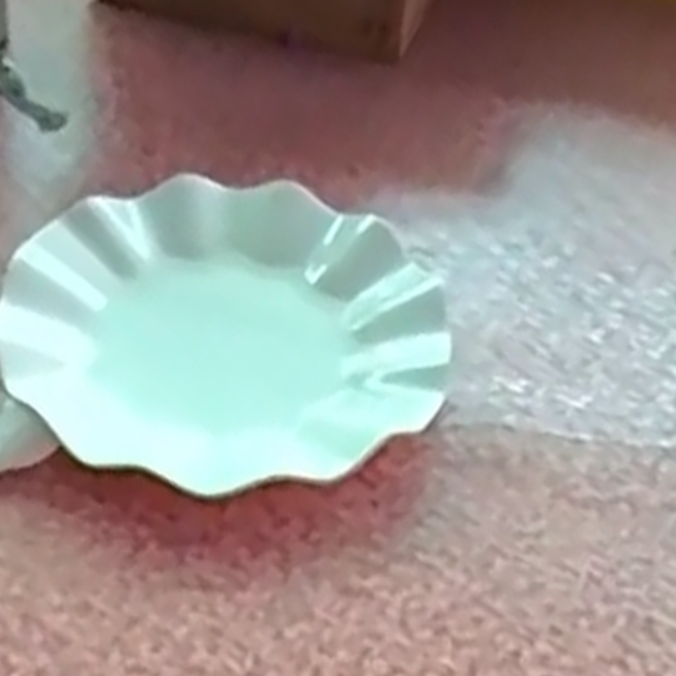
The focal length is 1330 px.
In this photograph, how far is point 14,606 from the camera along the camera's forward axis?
46.4 cm

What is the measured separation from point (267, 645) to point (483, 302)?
207mm

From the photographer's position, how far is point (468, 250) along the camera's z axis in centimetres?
63.3

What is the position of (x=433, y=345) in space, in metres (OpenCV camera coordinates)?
(0.040, 0.003, 0.554)

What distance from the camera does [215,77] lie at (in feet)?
2.375

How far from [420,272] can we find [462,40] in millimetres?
243

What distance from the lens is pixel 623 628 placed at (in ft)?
1.584

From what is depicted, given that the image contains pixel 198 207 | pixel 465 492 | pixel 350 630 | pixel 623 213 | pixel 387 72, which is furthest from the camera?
pixel 387 72

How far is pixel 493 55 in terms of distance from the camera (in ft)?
2.522

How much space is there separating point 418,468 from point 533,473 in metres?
0.046

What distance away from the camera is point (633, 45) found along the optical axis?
778 mm

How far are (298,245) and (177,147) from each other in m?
0.113

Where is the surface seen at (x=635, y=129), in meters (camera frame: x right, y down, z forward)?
(0.164, -0.115, 0.728)

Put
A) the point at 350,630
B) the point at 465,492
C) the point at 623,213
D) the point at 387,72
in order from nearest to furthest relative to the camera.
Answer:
the point at 350,630 < the point at 465,492 < the point at 623,213 < the point at 387,72

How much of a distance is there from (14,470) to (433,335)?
179 millimetres

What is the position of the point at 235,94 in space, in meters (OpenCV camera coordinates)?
(-0.056, -0.133, 0.713)

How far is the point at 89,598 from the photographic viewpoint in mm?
469

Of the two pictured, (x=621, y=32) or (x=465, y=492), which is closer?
(x=465, y=492)

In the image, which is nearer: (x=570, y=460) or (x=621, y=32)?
(x=570, y=460)

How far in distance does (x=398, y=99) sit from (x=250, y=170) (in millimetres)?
115

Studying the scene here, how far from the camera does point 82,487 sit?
1.649 feet

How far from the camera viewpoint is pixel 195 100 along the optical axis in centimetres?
70.5

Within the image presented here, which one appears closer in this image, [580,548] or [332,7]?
[580,548]
